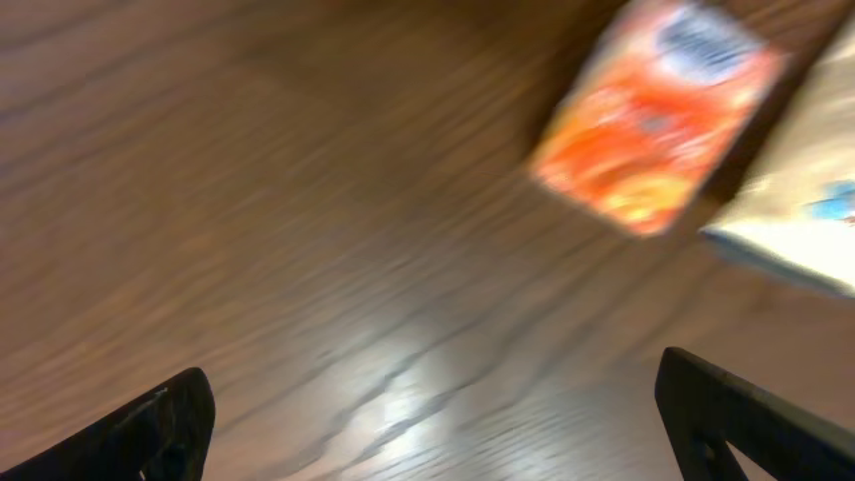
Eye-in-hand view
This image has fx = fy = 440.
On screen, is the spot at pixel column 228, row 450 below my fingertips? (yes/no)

yes

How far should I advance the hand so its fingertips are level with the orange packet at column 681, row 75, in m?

0.089

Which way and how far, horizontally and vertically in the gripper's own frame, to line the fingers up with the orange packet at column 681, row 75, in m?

right 0.090; up 0.061

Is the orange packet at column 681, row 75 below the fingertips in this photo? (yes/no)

no

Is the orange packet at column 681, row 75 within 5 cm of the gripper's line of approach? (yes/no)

no

